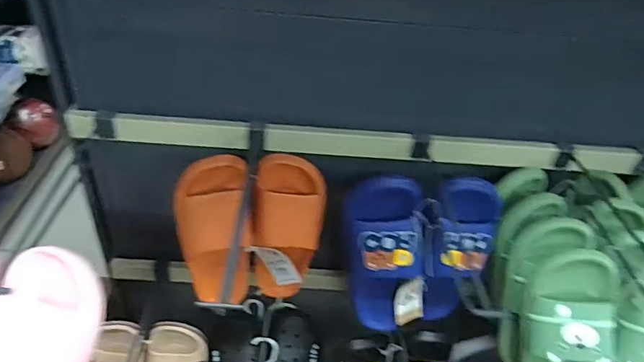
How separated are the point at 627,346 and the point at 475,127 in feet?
1.973

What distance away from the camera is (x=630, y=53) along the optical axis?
34.90 inches

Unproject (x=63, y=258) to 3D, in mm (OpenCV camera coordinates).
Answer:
(-265, 80, 485)

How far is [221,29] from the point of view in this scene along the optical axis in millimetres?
1061

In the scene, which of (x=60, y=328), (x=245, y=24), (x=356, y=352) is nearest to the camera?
(x=60, y=328)

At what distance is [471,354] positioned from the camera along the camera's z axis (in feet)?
3.008

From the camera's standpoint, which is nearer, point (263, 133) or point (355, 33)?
point (263, 133)

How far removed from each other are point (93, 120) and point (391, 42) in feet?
2.308

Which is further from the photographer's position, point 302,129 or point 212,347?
point 212,347

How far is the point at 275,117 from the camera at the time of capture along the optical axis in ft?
3.921

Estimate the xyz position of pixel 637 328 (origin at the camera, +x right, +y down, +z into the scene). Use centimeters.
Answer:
(40.6, 18.9, 61.3)

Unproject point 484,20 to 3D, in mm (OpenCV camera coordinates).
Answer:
(360, -356, 1049)

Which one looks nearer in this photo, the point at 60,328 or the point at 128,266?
the point at 60,328

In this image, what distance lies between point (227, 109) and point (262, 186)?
50.2 centimetres

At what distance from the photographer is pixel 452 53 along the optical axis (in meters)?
1.098

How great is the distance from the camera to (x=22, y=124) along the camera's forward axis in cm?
244.6

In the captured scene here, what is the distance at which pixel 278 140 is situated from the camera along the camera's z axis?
0.753m

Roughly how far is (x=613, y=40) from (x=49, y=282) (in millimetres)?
1003

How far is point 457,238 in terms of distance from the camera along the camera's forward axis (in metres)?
0.701

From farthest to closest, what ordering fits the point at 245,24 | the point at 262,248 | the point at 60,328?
the point at 245,24 → the point at 262,248 → the point at 60,328

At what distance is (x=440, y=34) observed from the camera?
109.8 cm

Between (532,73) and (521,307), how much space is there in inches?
22.23

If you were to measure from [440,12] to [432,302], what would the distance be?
66.5cm
